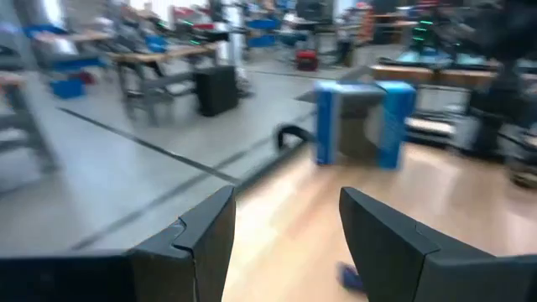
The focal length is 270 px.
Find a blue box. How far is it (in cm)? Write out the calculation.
Location: (364, 110)
Edges: (317, 124), (405, 125)
Size in pixels = sqrt((405 - 317)^2 + (125 - 124)^2) = 88 px
True size ≈ 16.5 cm
Depth = focal length * true size / size in pixels = 270 * 16.5 / 88 = 50.6 cm
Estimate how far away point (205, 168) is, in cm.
221.9
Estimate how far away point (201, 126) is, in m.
3.024
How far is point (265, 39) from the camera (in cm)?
549.0
